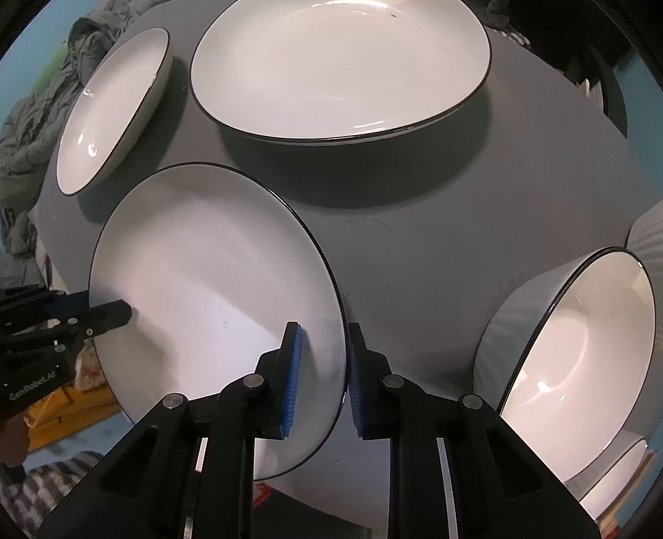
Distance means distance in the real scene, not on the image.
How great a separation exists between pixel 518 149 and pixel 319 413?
0.186 meters

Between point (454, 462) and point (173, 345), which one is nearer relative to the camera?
point (454, 462)

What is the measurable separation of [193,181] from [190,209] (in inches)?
0.60

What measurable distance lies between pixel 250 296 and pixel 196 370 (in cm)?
5.7

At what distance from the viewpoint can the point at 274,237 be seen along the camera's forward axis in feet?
0.356

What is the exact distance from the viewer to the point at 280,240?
10.8cm

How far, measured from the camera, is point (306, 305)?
0.359 ft

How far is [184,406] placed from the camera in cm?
6.0

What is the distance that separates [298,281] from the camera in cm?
10.9

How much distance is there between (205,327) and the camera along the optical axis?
12.2 cm

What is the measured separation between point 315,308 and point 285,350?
2.3 centimetres

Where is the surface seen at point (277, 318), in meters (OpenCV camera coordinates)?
(-0.024, 0.022, 0.116)

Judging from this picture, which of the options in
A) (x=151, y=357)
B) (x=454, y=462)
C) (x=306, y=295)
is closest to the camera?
(x=454, y=462)

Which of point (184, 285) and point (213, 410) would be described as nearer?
point (213, 410)

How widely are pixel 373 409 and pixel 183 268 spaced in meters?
0.115

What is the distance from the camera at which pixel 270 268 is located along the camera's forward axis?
11.4 centimetres

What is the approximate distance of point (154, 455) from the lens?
0.135 ft

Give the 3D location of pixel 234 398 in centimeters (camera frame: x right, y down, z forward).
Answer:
(-2.7, 3.7, 6.4)

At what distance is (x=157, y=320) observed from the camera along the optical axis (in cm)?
12.8

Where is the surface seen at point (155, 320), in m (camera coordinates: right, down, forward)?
(-0.103, 0.031, 0.128)

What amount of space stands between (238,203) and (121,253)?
0.288 ft

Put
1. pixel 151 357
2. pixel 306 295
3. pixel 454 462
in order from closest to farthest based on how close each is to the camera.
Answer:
pixel 454 462 → pixel 306 295 → pixel 151 357
